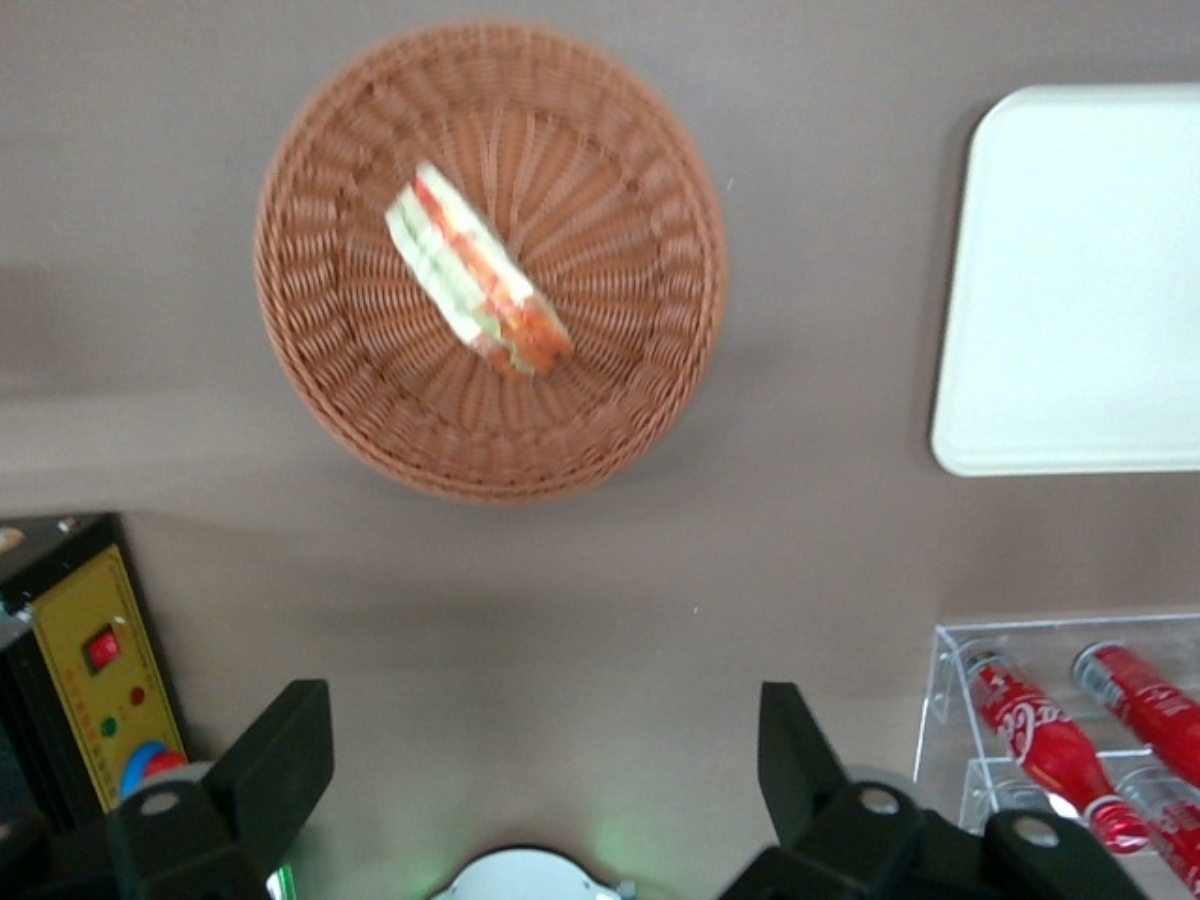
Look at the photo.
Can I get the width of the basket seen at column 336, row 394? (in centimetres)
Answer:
Approx. 29.0 centimetres
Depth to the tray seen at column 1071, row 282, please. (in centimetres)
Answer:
Approx. 51.0 centimetres
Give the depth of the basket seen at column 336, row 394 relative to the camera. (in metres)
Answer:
Approx. 0.483 metres
